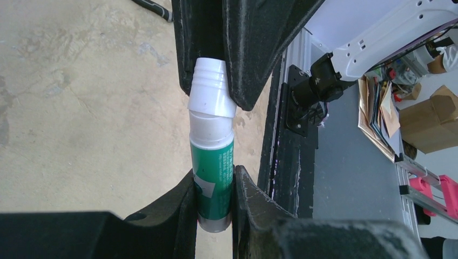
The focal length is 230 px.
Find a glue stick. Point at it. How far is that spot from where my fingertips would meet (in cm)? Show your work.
Where the fingertips would meet: at (220, 169), depth ~ 14.8 cm
Glue stick: at (212, 106), depth ~ 8.9 cm
Forward = object depth - fingertip depth = 8.9 - 14.8 = -5.9 cm
Right of the fingertips ~ 0.0 cm
Down from the fingertips ~ -3.4 cm
Distance = sqrt(forward**2 + right**2 + down**2) = sqrt((-5.9)**2 + 0.0**2 + (-3.4)**2) = 6.8 cm
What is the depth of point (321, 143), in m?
0.591
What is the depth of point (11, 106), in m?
0.281
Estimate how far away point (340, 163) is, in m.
0.607
